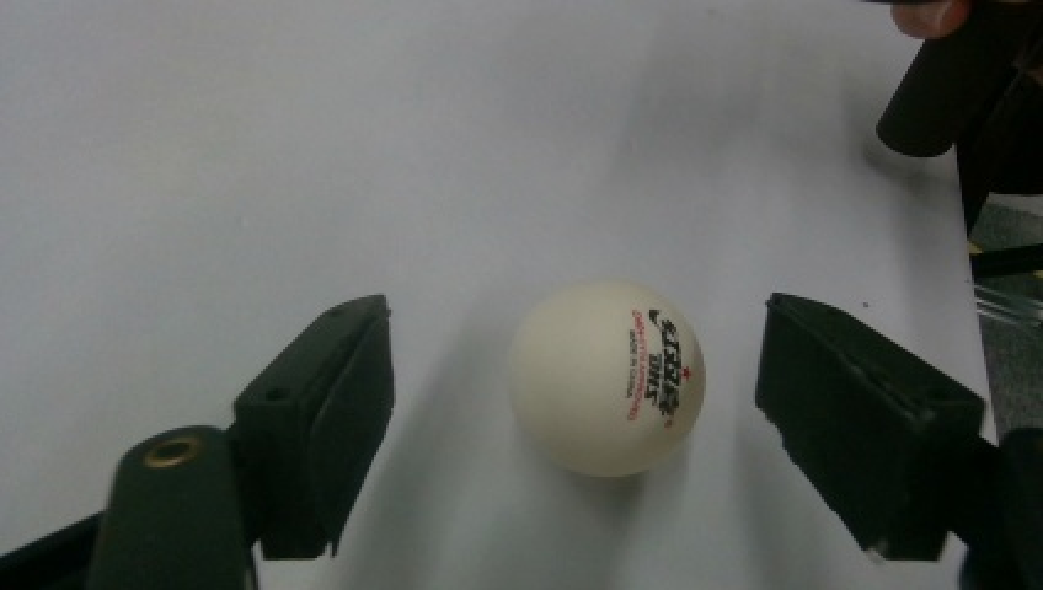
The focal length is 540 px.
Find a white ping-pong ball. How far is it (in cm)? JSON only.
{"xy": [606, 377], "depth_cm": 9.4}
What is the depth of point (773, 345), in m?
0.094
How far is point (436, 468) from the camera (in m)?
0.119
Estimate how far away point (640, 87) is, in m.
0.213
